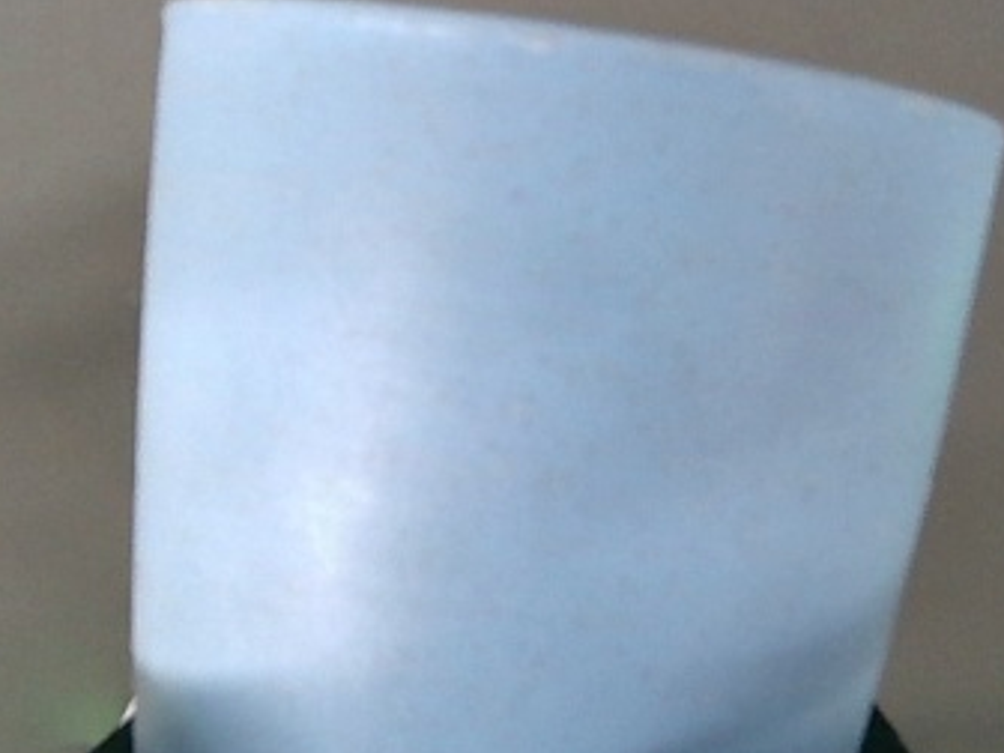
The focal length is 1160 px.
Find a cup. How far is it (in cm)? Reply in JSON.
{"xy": [554, 336], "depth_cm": 7.7}
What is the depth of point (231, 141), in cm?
8.2
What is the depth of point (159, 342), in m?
0.09
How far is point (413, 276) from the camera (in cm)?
7.7
